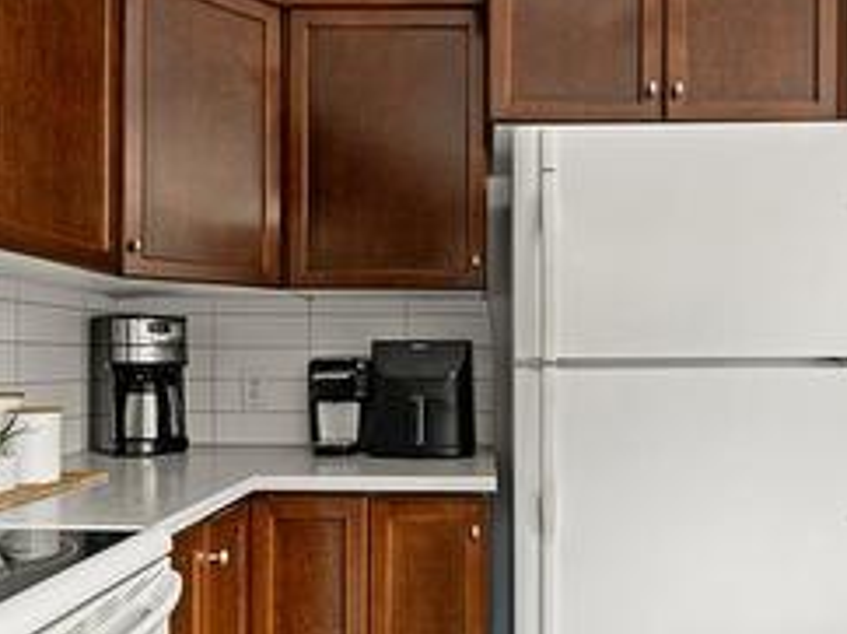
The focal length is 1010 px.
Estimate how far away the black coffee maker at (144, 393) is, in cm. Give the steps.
Edge pixels: (138, 313), (138, 456)
Actual span: about 38.6 cm
Span in the image = 456 - 313 = 143 px
Distance = focal length * actual span / span in the image = 1010 * 38.6 / 143 = 272.6 cm
